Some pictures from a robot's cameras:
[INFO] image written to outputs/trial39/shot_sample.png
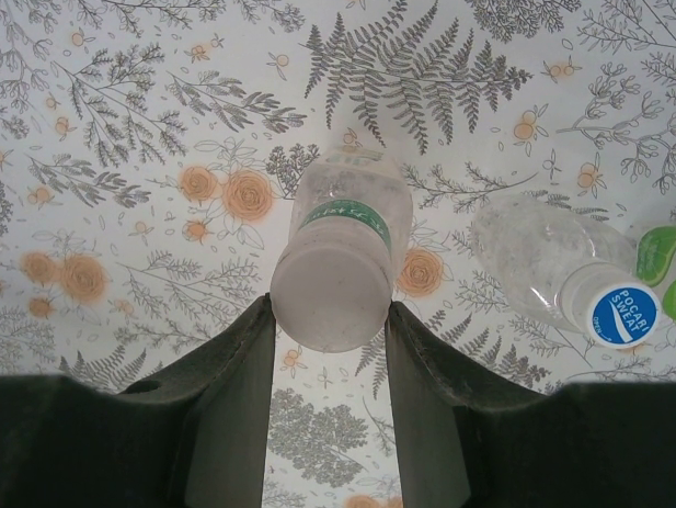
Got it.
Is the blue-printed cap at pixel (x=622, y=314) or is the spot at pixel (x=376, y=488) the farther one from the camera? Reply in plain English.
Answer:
The spot at pixel (x=376, y=488) sits farther back.
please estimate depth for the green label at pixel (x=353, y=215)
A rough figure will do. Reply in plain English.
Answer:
Looks like 162 millimetres.
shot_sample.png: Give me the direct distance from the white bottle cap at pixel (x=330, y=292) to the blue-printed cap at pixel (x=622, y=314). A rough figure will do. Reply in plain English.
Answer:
approx 123 millimetres
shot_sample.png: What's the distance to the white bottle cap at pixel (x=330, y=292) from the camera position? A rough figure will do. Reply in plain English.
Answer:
135 millimetres, roughly.
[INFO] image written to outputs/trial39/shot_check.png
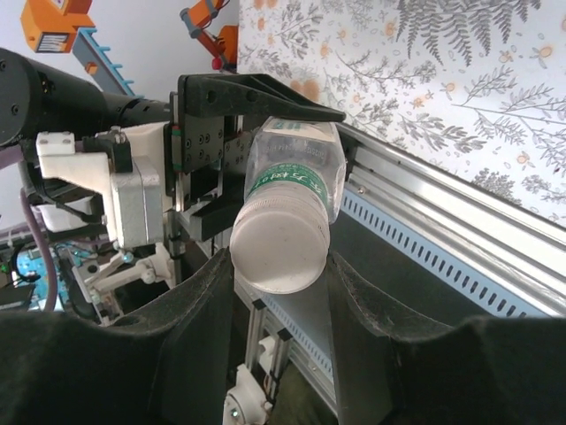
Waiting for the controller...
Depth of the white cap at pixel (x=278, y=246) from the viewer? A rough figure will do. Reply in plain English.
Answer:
140 millimetres from the camera.
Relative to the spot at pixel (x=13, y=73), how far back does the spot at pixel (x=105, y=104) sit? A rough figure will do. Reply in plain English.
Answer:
Just about 51 millimetres.
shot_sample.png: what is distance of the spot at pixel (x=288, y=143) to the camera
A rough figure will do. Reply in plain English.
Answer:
About 327 millimetres from the camera.
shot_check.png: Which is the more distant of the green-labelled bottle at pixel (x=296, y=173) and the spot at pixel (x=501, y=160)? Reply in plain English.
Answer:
The spot at pixel (x=501, y=160).
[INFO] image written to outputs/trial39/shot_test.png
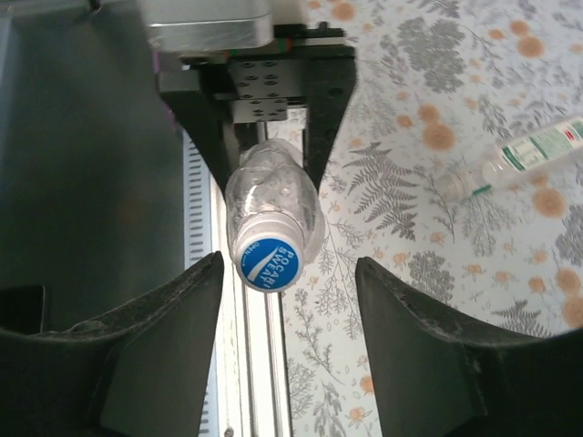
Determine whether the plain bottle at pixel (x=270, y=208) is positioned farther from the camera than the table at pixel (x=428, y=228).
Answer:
no
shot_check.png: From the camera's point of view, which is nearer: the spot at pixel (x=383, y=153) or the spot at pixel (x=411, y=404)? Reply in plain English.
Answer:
The spot at pixel (x=411, y=404), by the look of it.
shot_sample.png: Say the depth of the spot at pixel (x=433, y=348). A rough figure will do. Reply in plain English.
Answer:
It's 98 millimetres away.
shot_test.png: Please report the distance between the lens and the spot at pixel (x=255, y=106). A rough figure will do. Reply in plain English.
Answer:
Maybe 222 millimetres.
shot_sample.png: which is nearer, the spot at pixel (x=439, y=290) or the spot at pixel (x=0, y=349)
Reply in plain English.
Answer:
The spot at pixel (x=439, y=290).
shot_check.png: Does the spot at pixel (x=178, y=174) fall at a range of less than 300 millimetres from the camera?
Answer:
yes
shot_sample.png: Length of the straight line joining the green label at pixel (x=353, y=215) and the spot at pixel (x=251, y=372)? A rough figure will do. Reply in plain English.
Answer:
Looks like 84 millimetres.
